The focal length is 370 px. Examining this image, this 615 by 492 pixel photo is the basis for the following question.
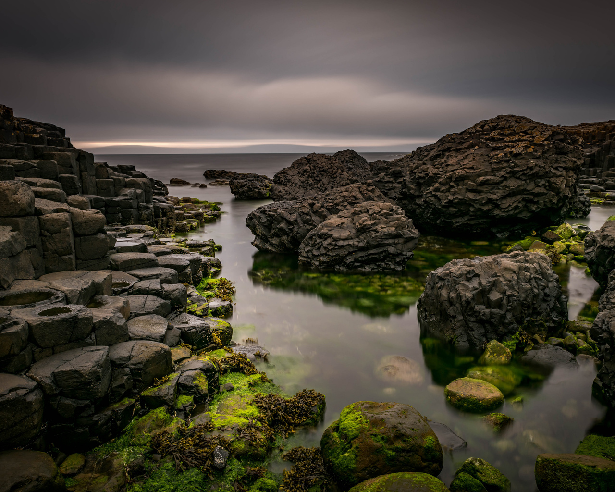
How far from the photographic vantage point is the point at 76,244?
784 centimetres

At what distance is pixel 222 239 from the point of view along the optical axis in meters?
18.4

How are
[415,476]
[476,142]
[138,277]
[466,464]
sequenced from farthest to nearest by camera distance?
[476,142] > [138,277] > [466,464] > [415,476]

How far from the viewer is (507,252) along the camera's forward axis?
577 inches

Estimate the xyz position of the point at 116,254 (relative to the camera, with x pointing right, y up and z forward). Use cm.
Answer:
(-481, -22, 929)

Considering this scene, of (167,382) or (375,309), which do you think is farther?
(375,309)

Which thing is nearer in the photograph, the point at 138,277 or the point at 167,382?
the point at 167,382

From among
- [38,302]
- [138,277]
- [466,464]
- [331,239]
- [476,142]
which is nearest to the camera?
[466,464]

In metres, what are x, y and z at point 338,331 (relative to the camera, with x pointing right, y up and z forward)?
(0.74, -2.04, 8.84)

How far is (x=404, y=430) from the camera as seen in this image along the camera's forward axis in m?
4.42

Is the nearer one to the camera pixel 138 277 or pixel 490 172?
pixel 138 277

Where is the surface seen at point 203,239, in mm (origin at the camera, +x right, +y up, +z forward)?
(-4974, 310, 17641)

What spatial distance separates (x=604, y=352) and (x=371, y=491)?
4597 mm

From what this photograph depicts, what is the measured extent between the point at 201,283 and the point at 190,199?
20.1 meters

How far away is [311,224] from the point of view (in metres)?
15.0

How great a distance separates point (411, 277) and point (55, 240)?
9876 mm

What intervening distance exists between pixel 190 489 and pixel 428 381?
444 cm

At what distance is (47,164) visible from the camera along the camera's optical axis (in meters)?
12.8

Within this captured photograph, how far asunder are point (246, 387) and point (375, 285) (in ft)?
20.3

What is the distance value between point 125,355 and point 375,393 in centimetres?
414

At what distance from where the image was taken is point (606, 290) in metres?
7.22

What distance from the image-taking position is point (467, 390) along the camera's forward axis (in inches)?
241

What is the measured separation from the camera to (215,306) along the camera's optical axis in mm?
9250
